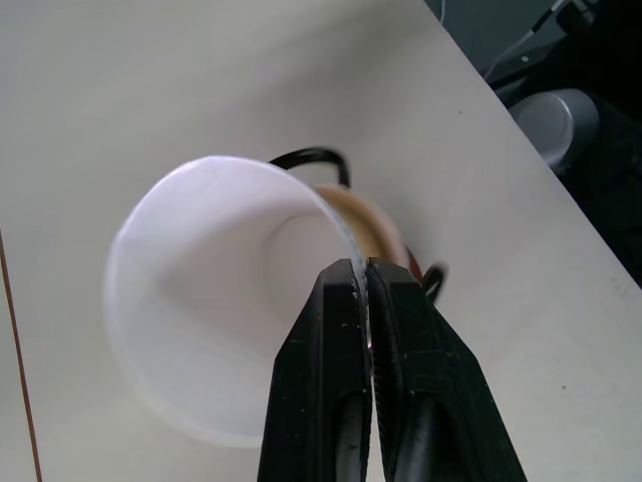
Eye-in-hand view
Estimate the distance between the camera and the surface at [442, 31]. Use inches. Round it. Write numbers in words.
Thirteen inches.
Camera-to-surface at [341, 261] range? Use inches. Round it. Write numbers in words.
Four inches.
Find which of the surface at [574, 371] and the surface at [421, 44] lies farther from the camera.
The surface at [421, 44].
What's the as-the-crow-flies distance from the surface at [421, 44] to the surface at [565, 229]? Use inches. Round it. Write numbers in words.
Seven inches.
